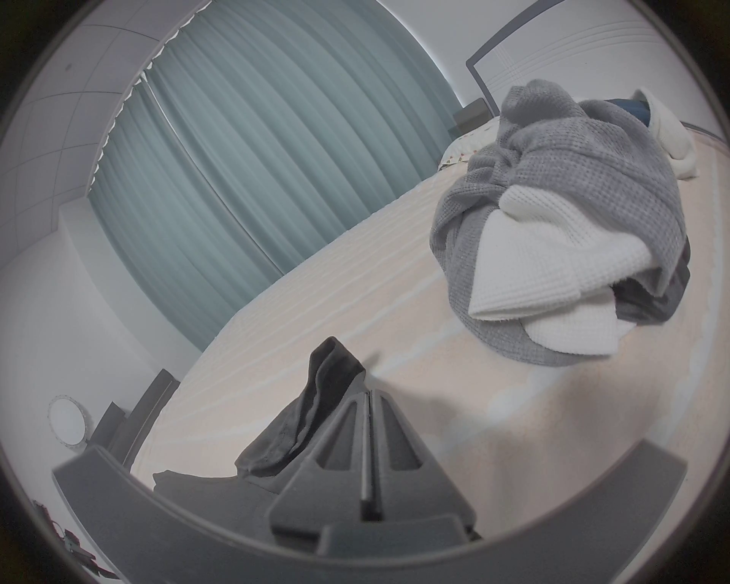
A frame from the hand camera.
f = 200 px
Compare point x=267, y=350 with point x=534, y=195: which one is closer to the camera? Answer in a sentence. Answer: The closer one is point x=534, y=195.
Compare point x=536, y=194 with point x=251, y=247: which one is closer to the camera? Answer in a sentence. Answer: The closer one is point x=536, y=194.
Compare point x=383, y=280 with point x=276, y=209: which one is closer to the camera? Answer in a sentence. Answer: The closer one is point x=383, y=280.
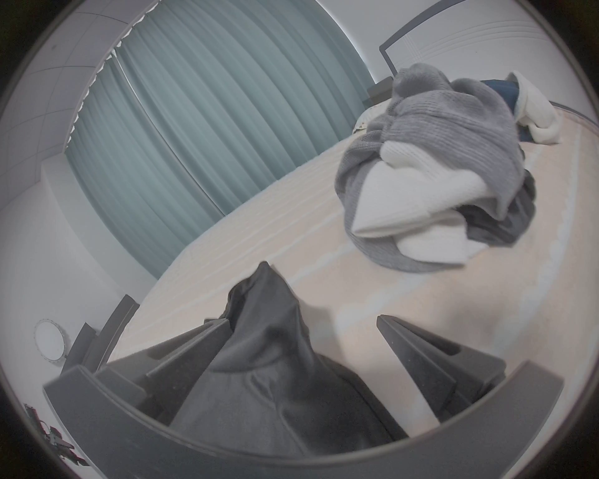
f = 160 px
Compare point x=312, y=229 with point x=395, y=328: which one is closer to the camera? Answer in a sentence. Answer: The closer one is point x=395, y=328.
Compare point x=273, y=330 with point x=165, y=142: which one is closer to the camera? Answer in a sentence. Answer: The closer one is point x=273, y=330.
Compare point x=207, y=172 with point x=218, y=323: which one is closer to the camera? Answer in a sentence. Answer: The closer one is point x=218, y=323.
